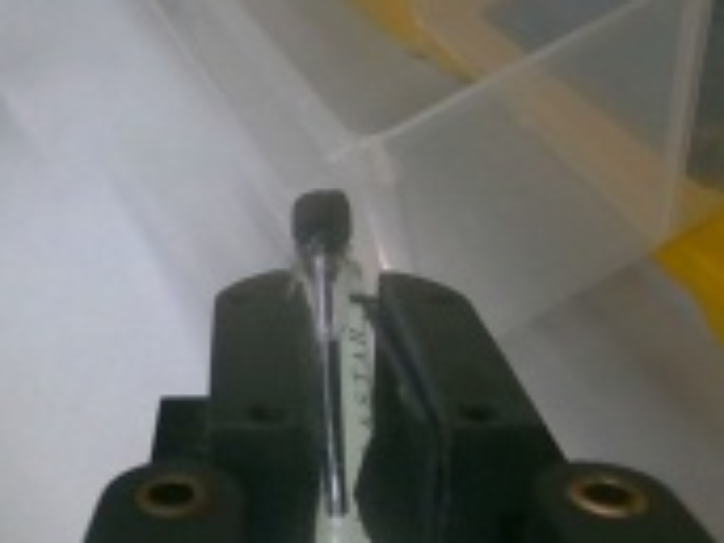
Operator: Of the spot at (174,267) and the spot at (658,145), is the latter farther from the camera?
A. Yes B. No
Robot: B. No
Operator: Say the depth of the spot at (322,141).
A. 15 centimetres B. 24 centimetres
Robot: A. 15 centimetres
Operator: is the spot at (557,225) closer than 30 centimetres to the camera
A. No B. Yes
Robot: B. Yes
Operator: How far from the spot at (322,141) is the spot at (658,145)?
A. 12 centimetres B. 8 centimetres
Robot: B. 8 centimetres
